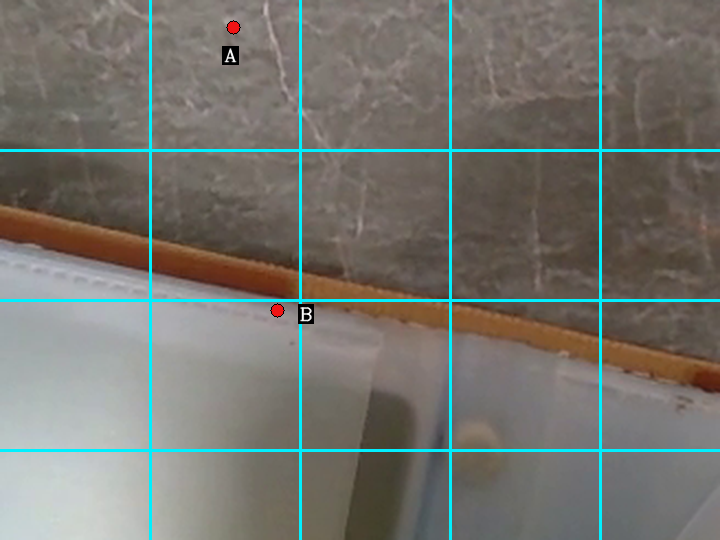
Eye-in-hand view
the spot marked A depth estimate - 97 mm.
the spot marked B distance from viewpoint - 96 mm.
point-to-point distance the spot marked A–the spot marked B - 31 mm.
